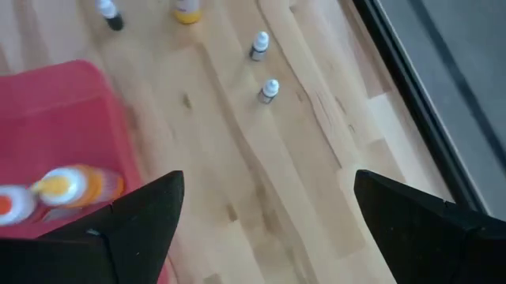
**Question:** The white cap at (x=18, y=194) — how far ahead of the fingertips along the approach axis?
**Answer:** Looks like 66 millimetres.

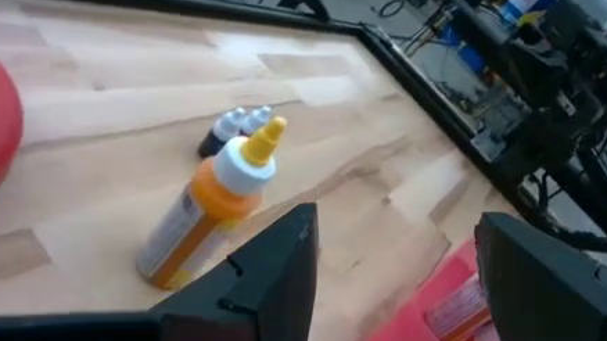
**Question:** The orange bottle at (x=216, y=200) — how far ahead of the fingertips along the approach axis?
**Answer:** Looks like 101 millimetres.

